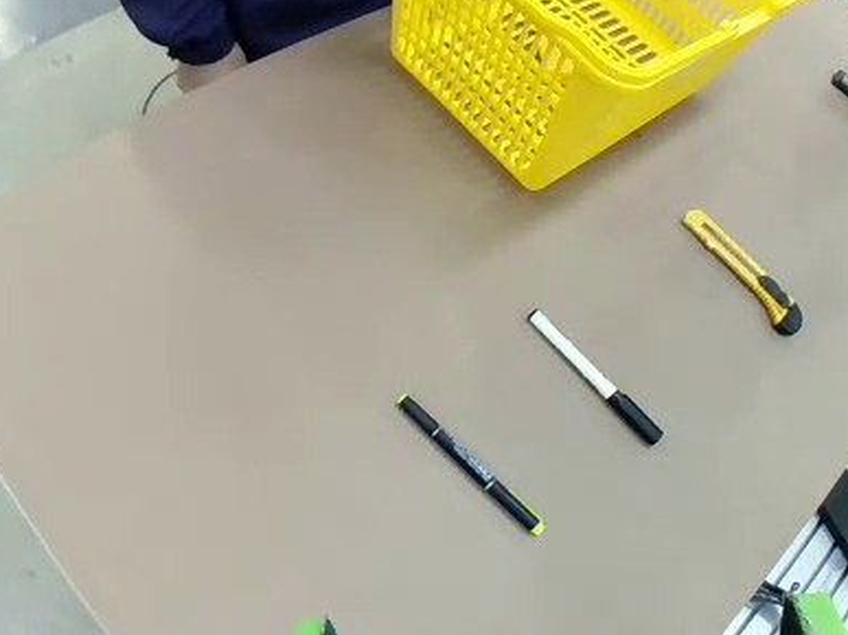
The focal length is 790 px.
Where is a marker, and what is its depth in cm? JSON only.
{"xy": [612, 395], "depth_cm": 59.7}
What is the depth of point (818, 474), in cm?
64.2
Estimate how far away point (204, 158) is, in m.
0.570
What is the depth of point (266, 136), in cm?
59.4
